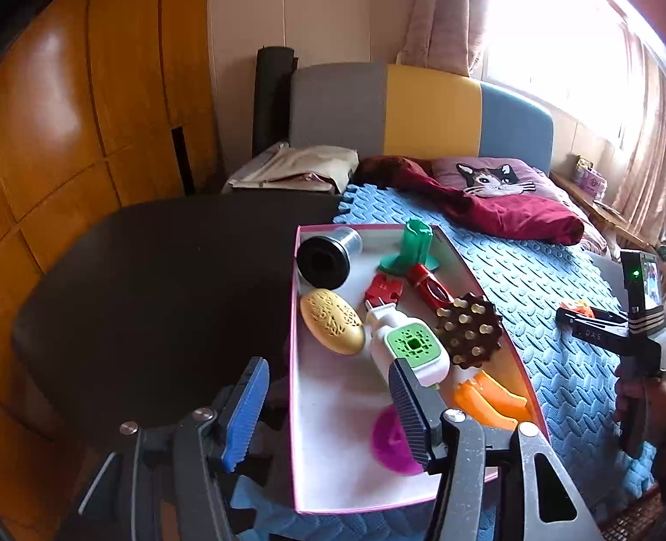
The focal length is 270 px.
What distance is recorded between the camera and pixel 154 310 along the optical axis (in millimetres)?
286

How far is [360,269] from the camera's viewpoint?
309 millimetres

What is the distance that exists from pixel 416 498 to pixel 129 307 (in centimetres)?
39.6

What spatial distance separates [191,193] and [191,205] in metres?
0.72

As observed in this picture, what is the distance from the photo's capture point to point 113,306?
29.2 centimetres

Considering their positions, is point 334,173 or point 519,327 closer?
point 519,327

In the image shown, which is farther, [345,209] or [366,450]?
[345,209]

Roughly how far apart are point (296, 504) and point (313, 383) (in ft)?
0.34

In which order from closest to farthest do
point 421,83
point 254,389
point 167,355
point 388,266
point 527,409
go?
point 254,389 < point 527,409 < point 167,355 < point 388,266 < point 421,83

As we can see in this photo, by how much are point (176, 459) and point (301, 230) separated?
299 millimetres

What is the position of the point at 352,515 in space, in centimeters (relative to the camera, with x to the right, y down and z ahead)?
(1.4, 16.2, 12.0)

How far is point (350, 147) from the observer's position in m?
0.96

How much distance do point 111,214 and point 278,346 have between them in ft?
2.40

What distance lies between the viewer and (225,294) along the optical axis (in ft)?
0.99

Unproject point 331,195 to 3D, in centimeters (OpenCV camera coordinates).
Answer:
(-0.2, -14.7, 51.0)

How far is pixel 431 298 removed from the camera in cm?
25.1

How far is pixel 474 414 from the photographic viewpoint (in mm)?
159

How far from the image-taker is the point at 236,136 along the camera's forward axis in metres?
1.26

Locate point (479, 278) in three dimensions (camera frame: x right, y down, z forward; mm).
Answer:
(189, 8, 307)

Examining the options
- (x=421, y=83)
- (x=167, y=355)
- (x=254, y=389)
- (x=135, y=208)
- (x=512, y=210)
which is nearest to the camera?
(x=254, y=389)

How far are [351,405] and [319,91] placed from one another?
3.522ft

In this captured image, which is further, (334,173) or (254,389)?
(334,173)

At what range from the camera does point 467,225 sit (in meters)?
0.41
